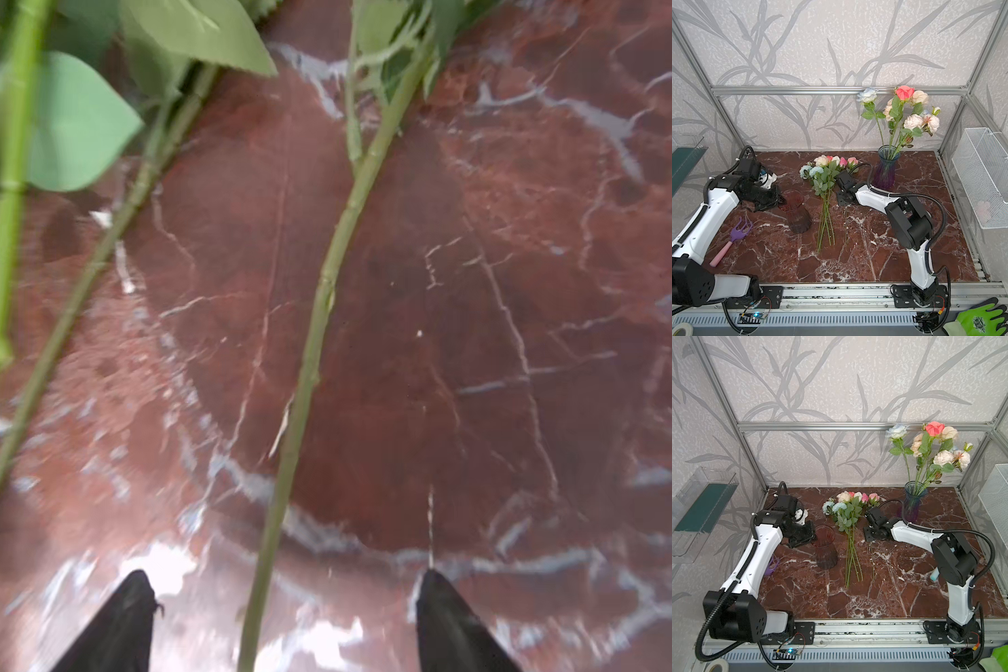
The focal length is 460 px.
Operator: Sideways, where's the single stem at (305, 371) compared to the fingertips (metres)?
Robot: Probably 0.010 m right.
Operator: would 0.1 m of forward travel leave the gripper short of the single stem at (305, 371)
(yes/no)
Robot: no
